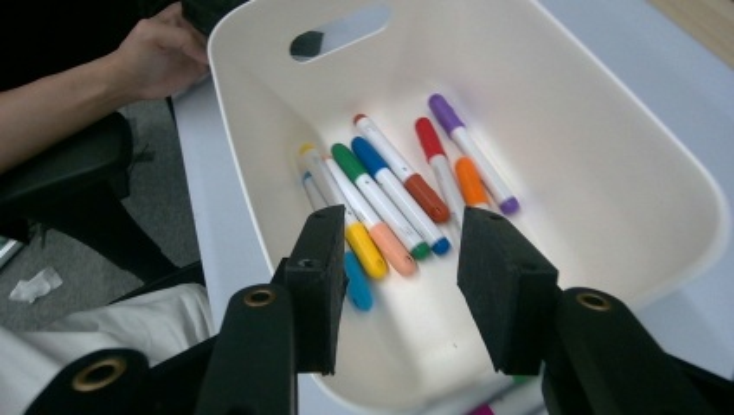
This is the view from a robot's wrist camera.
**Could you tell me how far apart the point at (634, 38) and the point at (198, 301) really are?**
20.9 inches

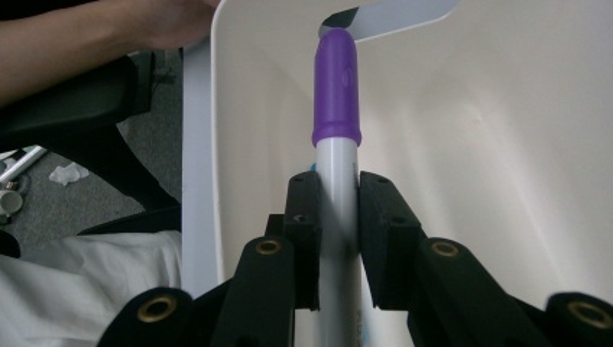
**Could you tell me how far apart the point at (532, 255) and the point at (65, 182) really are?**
55.2 inches

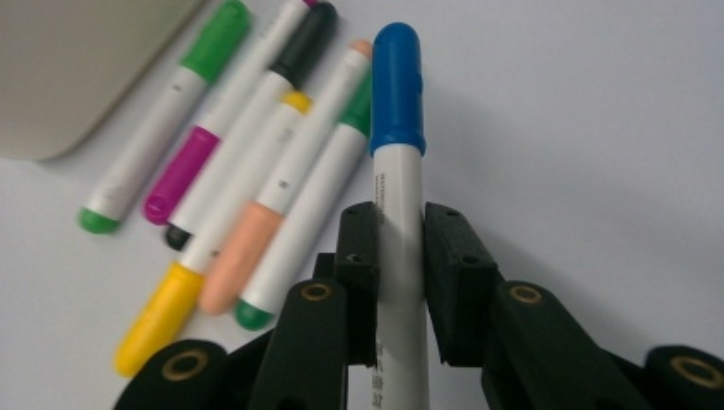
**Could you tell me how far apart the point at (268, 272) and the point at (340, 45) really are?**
4.7 inches

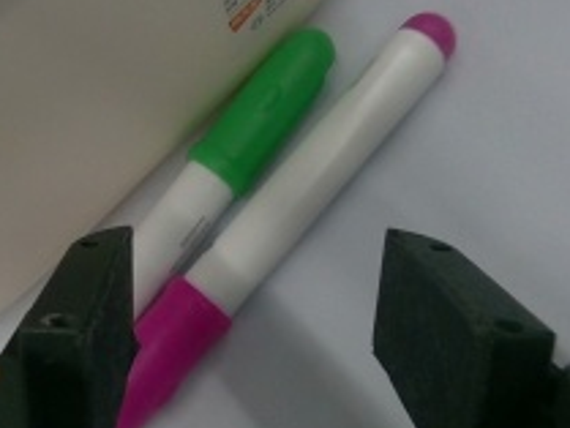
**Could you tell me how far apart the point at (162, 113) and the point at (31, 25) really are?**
1.9 inches

